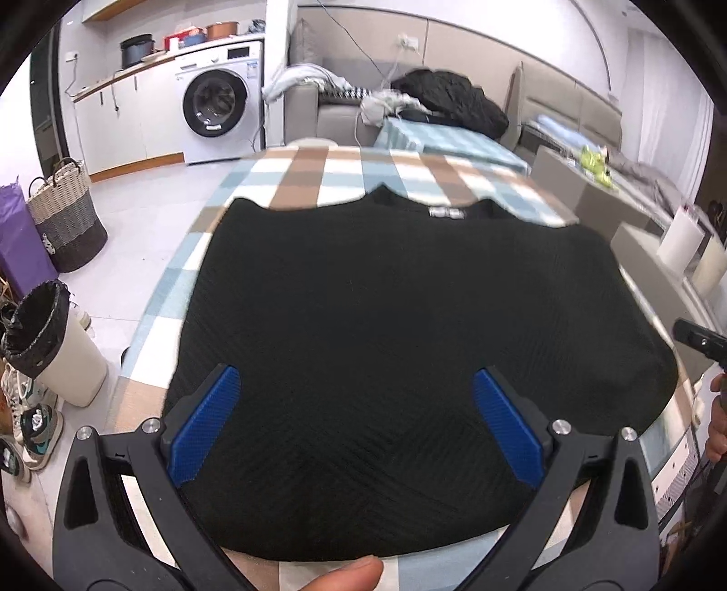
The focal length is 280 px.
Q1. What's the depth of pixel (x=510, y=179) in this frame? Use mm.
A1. The camera is 617 millimetres from pixel (x=510, y=179).

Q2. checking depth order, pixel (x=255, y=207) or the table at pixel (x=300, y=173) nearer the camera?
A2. That would be pixel (x=255, y=207).

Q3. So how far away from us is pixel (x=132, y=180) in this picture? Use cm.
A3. 179.0 centimetres, roughly.

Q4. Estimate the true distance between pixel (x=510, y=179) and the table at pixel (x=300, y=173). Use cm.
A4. About 53.2 centimetres.

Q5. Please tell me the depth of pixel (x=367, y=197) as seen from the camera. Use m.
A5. I'd say 0.401 metres.

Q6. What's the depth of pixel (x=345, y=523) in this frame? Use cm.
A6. The depth is 12.6 centimetres.

